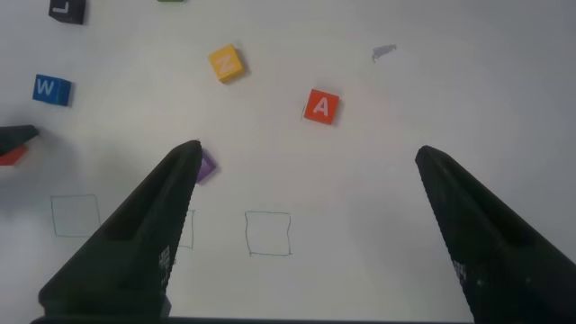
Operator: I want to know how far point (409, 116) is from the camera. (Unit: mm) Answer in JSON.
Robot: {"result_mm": 313}
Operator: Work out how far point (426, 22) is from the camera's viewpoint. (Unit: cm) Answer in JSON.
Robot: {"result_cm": 31.1}
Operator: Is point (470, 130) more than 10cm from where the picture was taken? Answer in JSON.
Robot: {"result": true}
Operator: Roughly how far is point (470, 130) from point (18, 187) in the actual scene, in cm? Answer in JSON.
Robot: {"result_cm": 52.1}
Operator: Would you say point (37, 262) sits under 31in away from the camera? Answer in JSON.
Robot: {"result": true}
